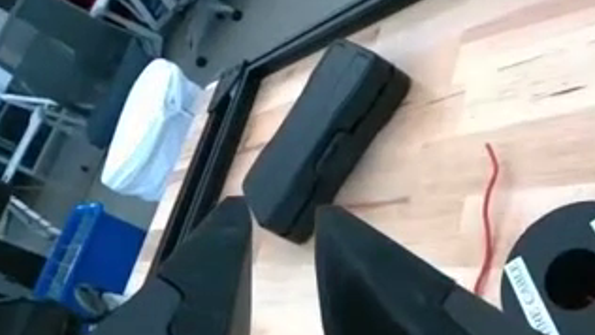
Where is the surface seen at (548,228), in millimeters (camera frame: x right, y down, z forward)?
(106, 25, 276)

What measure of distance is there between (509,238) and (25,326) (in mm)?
422

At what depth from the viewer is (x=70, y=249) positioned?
6.487ft

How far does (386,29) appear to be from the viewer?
0.532m

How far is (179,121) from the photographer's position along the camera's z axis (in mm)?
1727

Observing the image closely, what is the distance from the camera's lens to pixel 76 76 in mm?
3019

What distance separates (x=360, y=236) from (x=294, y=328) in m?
0.375

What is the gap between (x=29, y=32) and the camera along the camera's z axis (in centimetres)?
293.4

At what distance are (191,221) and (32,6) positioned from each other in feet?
8.759

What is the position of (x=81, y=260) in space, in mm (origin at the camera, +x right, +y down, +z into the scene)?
(-677, 291, 1867)

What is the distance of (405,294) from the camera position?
0.074 meters

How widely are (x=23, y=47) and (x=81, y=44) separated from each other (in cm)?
32.0

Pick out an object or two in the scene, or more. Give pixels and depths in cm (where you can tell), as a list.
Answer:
- dark block (324,138): 46.2 cm
- reddish-orange cord (488,217)

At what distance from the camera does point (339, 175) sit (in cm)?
47.4

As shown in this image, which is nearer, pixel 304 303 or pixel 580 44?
pixel 580 44

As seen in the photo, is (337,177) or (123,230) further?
(123,230)

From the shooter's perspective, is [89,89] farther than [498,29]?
Yes

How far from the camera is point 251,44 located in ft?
10.208
